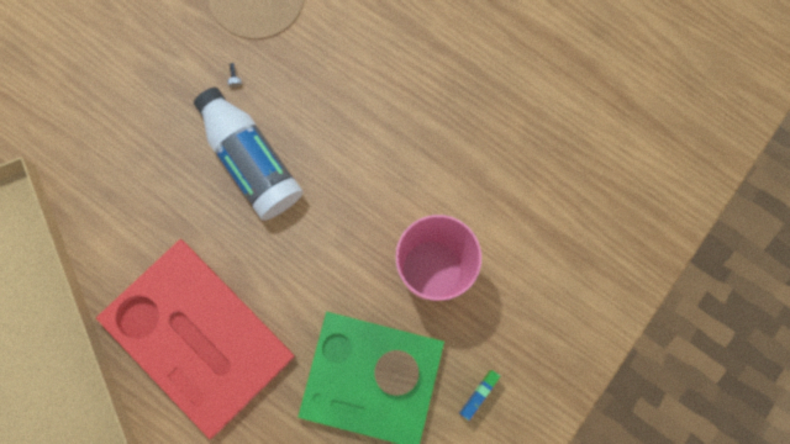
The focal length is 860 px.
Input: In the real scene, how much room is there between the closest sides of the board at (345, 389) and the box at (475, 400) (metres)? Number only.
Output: 0.03
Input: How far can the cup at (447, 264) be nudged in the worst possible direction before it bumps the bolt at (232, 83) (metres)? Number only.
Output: 0.24
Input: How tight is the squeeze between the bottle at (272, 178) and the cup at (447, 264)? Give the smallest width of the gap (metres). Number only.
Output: 0.12
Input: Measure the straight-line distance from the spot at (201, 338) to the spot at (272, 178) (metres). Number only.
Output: 0.17
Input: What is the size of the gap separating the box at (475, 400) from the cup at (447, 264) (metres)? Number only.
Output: 0.08
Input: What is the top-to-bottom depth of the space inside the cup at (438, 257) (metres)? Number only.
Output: 0.09
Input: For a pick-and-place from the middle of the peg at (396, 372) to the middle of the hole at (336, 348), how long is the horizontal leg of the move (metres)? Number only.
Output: 0.06
